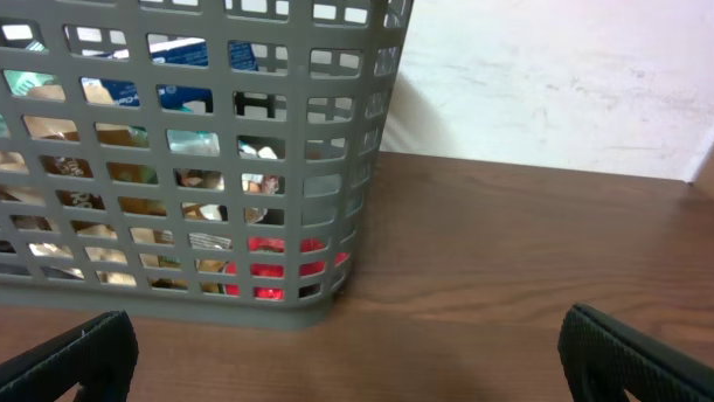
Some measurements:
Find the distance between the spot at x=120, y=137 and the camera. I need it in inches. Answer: around 8.1 inches
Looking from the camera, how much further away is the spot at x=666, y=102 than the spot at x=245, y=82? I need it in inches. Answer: around 14.9 inches
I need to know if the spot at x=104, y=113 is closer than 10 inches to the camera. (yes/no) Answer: yes
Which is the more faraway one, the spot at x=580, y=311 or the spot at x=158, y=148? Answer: the spot at x=158, y=148
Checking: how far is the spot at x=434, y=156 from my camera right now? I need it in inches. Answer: around 24.4 inches
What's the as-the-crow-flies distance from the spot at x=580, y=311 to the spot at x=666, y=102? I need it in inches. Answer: around 25.4 inches
